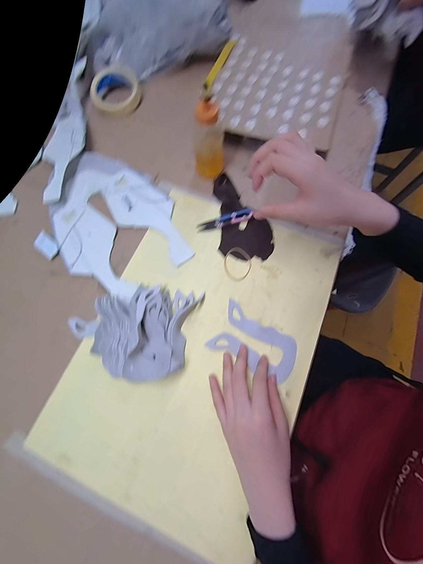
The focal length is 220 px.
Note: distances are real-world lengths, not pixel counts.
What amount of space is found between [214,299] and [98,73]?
21.57 inches

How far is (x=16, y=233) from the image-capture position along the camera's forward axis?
0.39 meters

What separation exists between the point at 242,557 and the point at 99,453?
0.20 metres

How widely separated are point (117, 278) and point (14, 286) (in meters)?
0.17

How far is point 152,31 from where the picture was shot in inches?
17.67

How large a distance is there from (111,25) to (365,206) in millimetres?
636

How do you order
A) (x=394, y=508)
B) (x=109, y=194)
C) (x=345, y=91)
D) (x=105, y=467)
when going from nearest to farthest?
(x=394, y=508) → (x=105, y=467) → (x=109, y=194) → (x=345, y=91)

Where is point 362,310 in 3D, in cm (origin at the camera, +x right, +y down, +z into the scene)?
(47.8, 9.1, 70.1)

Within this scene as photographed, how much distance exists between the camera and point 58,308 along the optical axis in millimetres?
345

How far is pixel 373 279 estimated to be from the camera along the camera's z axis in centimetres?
72.2

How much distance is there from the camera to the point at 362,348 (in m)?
1.00

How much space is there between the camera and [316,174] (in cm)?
23.9

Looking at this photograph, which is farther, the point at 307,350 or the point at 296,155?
the point at 307,350

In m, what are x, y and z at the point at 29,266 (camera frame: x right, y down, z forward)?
(-0.302, -0.026, 0.369)

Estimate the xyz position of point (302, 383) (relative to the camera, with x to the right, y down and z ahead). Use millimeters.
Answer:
(122, 137, 299)

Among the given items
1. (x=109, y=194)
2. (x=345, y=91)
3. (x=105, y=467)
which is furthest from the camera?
(x=345, y=91)

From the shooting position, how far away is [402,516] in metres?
0.20

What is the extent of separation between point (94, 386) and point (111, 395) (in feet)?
0.09

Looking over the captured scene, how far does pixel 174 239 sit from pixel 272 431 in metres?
0.30

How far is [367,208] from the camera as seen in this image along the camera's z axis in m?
0.26

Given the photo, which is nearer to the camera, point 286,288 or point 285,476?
point 285,476

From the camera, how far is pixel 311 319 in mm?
328

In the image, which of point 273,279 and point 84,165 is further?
point 84,165
